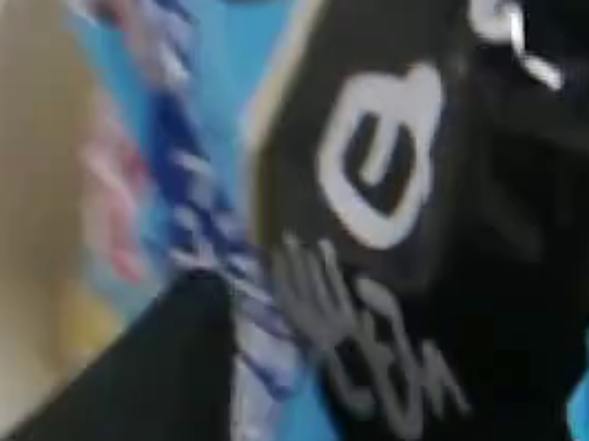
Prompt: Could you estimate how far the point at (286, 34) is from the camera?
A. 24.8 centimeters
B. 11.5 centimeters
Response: B

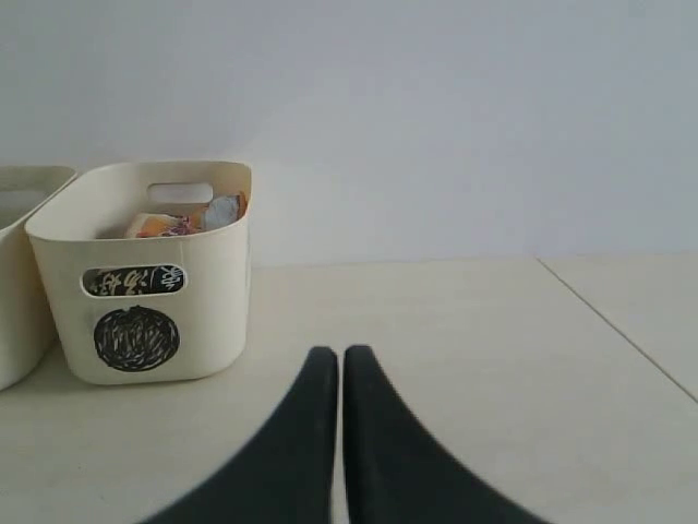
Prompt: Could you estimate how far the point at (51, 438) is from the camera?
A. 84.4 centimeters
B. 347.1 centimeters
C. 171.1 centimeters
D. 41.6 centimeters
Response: D

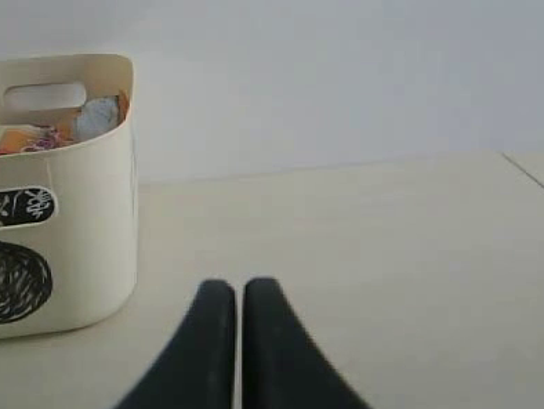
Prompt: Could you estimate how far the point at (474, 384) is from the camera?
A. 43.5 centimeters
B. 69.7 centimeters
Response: A

